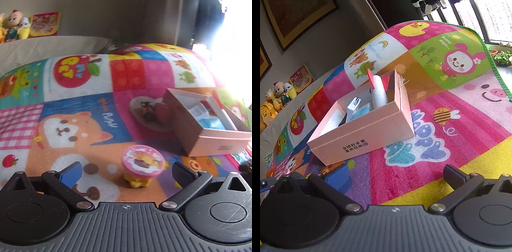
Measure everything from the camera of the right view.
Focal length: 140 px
Input: Where along the depth axis is the white tube at pixel (378, 95), counting from the camera? Report lengths in centimeters. Tell me briefly.
Output: Looks like 27.1 centimetres.
Input: How much further from the lens than the surface at (448, 192) is the surface at (286, 98)? Report lengths in centimeters. Tell me briefly.
Output: The surface at (286, 98) is farther by 110.1 centimetres.
Input: What is the direct line distance between the white tube at pixel (378, 95) and the surface at (370, 189)? Report lengths in centimeters. Tell me briefly.
Output: It's about 17.0 centimetres.
Input: Nearer to camera: the surface at (448, 20), or the surface at (323, 70)? Tell me briefly.
Output: Should be the surface at (323, 70).
Input: Quick check: how far is the surface at (482, 151) from the surface at (323, 70)? Report lengths in centimeters. Tell me briefly.
Output: Looks like 135.5 centimetres.
Input: The surface at (482, 151) or the surface at (370, 189), which one's closer? Tell me briefly.
Output: The closer one is the surface at (482, 151).
Input: 200 centimetres — is the surface at (271, 139) closer than that to the camera? Answer yes or no.
Output: yes
